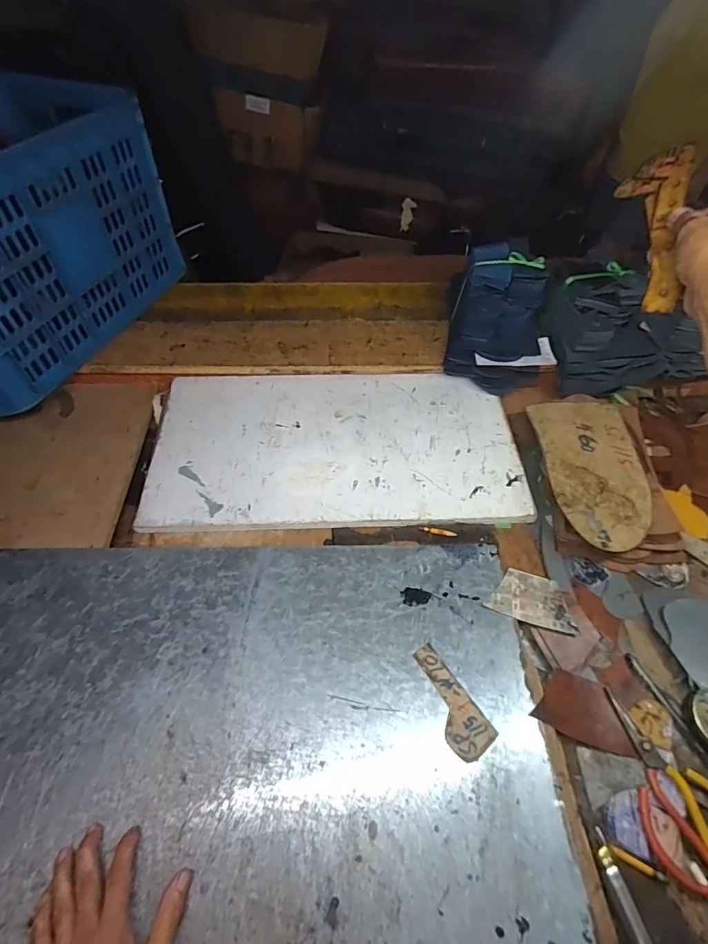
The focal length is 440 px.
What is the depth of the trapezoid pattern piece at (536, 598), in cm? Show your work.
Opposite edges: (485, 601), (578, 631)
True size ≈ 13.4 cm
Size in the image = √((578 − 485)² + (631 − 601)²) = 98 px
Depth = focal length × true size / size in the image = 440 × 13.4 / 98 = 60.2 cm
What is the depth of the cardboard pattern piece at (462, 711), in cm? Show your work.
Opposite edges: (414, 655), (487, 750)
True size ≈ 14.3 cm
Size in the image = √((487 − 414)² + (750 − 655)²) = 120 px
Depth = focal length × true size / size in the image = 440 × 14.3 / 120 = 52.4 cm
